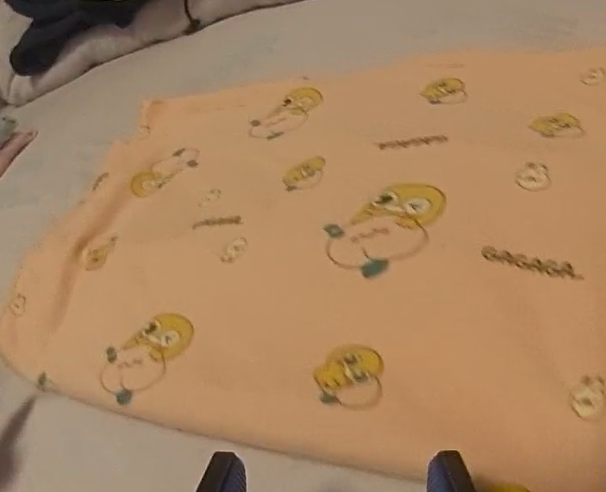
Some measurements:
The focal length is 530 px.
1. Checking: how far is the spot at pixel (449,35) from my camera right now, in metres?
0.321 metres
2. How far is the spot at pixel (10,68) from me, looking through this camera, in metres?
0.744 metres
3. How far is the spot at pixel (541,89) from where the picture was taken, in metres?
0.234 metres
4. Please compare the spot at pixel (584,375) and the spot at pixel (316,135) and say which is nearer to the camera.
the spot at pixel (584,375)
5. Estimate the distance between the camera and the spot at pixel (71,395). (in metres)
0.227 metres
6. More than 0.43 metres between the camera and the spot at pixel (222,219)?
no
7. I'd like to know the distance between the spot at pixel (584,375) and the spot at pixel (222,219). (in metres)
0.179 metres
